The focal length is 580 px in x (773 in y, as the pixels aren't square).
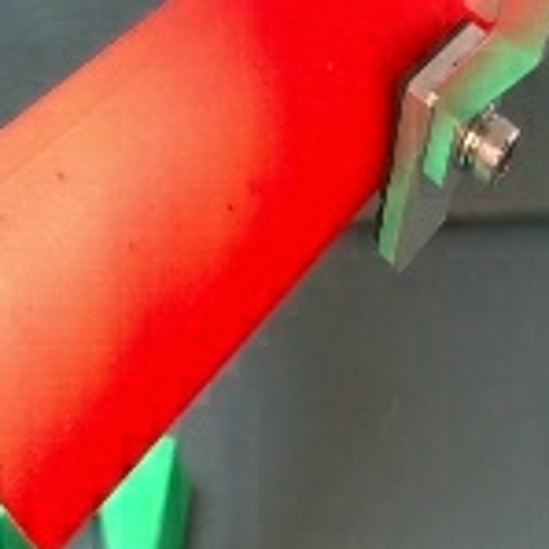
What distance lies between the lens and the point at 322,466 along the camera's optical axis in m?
0.30

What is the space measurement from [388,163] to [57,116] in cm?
6.5

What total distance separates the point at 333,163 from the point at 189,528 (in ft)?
0.70

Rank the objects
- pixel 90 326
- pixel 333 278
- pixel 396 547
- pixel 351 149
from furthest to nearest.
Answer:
pixel 333 278, pixel 396 547, pixel 351 149, pixel 90 326

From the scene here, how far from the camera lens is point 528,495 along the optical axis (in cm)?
28.8

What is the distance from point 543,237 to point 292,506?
198 millimetres

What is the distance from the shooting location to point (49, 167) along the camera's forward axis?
0.301 ft

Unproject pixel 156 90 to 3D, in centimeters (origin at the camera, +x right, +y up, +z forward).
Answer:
(-2.0, 2.4, 9.9)

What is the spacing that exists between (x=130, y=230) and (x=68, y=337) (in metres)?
0.01

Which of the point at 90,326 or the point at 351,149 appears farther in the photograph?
the point at 351,149

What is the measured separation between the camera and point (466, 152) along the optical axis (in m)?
0.11

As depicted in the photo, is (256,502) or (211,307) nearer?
(211,307)

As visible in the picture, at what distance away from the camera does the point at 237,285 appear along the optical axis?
4.00 inches

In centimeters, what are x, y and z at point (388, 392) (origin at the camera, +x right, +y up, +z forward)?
(6.2, -4.8, 31.2)

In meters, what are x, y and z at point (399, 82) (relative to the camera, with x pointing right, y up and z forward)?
(0.025, 0.029, 0.114)

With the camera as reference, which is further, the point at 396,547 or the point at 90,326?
the point at 396,547

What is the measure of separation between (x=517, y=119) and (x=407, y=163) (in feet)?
0.84

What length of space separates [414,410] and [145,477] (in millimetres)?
144

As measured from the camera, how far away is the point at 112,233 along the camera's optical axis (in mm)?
90

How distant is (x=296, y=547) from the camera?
0.28 m

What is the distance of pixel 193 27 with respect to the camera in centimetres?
10.6

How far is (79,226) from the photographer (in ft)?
0.29

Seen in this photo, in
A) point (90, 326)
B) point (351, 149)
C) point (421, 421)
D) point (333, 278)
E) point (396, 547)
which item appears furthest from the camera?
point (333, 278)
